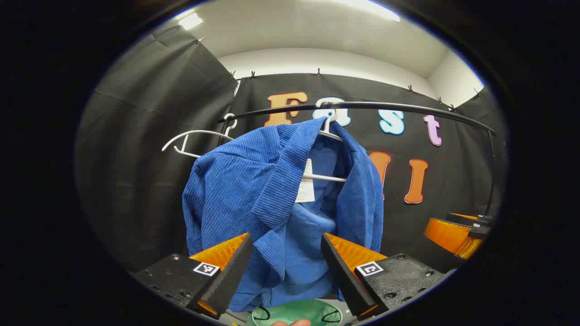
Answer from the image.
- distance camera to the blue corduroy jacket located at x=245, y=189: 0.199 metres
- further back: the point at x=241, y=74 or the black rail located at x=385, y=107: the point at x=241, y=74
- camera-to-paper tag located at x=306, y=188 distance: 0.267 metres
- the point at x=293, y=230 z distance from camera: 0.244 metres
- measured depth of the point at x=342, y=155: 0.293 metres
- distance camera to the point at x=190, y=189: 0.171 metres
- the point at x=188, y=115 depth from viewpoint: 0.606 metres
